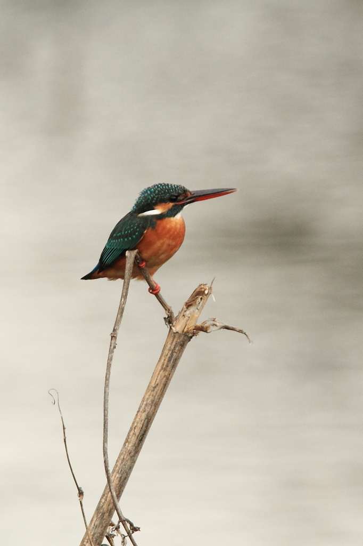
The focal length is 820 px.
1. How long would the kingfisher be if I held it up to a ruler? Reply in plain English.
around 152mm
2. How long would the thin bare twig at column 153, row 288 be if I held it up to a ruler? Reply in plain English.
around 68mm
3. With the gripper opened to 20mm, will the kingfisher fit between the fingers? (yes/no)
No
